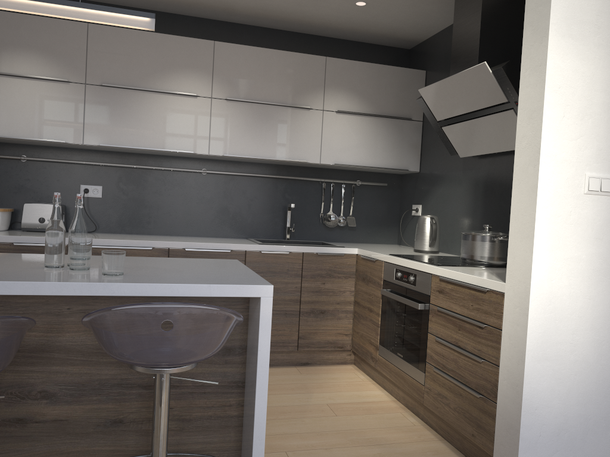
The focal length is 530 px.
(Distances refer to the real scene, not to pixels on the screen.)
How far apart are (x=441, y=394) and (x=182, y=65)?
8.77 ft

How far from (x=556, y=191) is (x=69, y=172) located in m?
3.18

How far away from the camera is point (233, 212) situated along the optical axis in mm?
4106

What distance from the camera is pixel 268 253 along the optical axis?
3583mm

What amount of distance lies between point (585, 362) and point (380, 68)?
8.73 feet

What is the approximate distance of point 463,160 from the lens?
358cm

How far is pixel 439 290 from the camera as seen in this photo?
8.74 ft

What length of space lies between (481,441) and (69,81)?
125 inches

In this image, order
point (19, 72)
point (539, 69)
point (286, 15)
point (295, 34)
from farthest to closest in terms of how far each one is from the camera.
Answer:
1. point (295, 34)
2. point (286, 15)
3. point (19, 72)
4. point (539, 69)

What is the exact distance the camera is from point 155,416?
5.26ft

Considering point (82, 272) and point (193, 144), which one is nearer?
point (82, 272)

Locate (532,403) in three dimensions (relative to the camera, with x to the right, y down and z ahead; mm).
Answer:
(888, 684, 2059)

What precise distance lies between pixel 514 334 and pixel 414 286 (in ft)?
2.83

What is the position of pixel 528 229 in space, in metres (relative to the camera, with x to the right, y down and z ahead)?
(0.87, 0.00, 2.06)

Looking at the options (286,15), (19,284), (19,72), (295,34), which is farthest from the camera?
(295,34)

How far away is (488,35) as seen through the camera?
294 centimetres

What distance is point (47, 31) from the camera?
3.40 metres

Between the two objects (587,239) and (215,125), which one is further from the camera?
(215,125)

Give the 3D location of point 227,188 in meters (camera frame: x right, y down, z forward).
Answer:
(-0.60, -0.31, 4.08)

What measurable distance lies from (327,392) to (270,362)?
591mm

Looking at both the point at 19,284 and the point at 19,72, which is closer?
the point at 19,284

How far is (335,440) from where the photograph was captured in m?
2.55

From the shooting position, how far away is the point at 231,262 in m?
2.37
